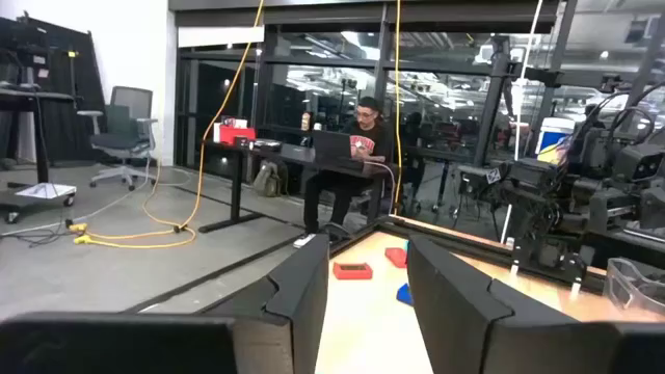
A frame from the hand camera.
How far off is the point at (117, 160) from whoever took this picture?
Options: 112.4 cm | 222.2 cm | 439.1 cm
439.1 cm
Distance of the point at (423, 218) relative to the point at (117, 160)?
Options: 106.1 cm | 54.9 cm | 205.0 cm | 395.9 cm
395.9 cm
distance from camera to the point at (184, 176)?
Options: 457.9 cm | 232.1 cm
457.9 cm
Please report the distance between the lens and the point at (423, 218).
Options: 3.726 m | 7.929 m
3.726 m
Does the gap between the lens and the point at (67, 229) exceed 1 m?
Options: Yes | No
Yes
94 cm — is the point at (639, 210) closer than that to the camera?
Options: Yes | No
Yes
